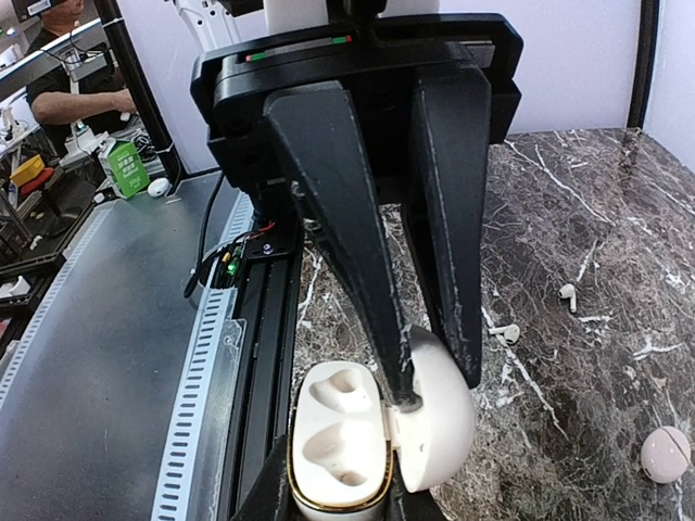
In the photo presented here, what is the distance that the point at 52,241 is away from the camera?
7.740 feet

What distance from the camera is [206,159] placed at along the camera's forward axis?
71.4 centimetres

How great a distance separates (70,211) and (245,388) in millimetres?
3288

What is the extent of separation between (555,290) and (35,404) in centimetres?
66.8

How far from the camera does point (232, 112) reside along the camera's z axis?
0.285 ft

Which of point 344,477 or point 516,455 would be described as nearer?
point 344,477

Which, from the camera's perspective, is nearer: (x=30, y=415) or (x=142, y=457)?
(x=142, y=457)

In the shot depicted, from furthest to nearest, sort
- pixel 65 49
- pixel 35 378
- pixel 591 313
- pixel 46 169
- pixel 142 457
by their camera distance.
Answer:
pixel 46 169, pixel 65 49, pixel 35 378, pixel 591 313, pixel 142 457

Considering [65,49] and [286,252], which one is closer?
[286,252]

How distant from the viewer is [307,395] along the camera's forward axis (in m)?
0.090

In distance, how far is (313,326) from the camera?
39.2cm

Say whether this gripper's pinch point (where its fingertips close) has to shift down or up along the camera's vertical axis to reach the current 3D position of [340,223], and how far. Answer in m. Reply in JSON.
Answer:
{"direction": "up", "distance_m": 0.060}

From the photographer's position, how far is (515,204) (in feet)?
1.551

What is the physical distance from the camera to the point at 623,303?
0.322 m

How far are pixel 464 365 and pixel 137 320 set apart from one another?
1.556 feet

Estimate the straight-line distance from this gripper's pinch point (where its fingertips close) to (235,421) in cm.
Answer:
26.8

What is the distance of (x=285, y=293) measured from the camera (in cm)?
43.5

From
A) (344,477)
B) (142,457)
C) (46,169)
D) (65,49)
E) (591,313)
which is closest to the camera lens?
(344,477)

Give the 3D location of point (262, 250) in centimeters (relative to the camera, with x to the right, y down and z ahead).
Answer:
(-10.0, -1.5, 49.0)

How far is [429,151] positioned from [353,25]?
0.046m

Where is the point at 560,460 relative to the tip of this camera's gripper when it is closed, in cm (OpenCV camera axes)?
(18.2, 11.1, 14.3)

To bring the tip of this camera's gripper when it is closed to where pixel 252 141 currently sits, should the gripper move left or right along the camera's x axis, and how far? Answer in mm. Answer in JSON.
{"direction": "left", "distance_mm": 24}

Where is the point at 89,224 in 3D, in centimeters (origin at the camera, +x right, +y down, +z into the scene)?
(-54.3, -8.2, 68.9)

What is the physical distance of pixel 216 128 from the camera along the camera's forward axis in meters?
0.095

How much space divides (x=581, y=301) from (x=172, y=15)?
0.749 m

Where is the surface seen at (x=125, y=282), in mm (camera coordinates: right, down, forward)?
(-326, 33, 508)

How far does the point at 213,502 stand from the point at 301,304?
231 mm
